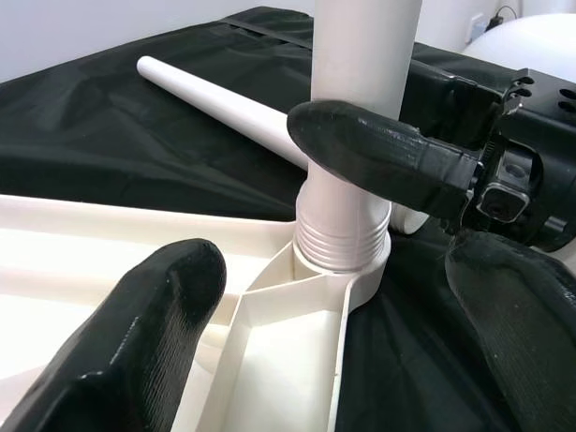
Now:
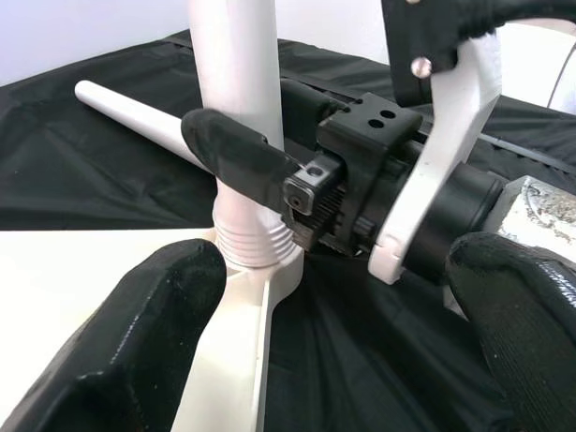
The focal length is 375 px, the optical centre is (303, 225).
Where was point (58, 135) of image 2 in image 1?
[121, 106]
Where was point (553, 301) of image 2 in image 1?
on the gripper
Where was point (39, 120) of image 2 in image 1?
[104, 92]
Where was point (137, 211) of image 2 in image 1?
[193, 179]
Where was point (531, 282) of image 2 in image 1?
on the gripper
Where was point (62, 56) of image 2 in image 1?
[125, 34]
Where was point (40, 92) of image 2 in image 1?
[105, 67]
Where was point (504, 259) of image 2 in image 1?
on the gripper
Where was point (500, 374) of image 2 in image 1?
on the gripper
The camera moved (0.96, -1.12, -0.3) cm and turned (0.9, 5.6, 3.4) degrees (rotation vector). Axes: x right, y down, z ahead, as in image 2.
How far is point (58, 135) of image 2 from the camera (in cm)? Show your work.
Same point in image 1: (121, 106)
Lens distortion: small
Corrected for the turn = (121, 106) rotated by (-0.9, -5.6, -3.4) degrees = (67, 119)
Parallax in y = 119 − 135 = -16 px
Pixels from centre = 119 − 225 = -106 px
Depth = (focal length × move down − pixels from centre × move ahead) ÷ parallax = (375 × (-1.12) − (-106) × (-0.3)) ÷ (-16) = (-420 − 31.8) ÷ (-16) = -451.8 ÷ (-16) = 28.2 cm
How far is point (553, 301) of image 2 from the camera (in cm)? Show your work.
Same point in image 1: it moves with the camera, so can't triangulate
Depth by eye ≈ 6.4 cm
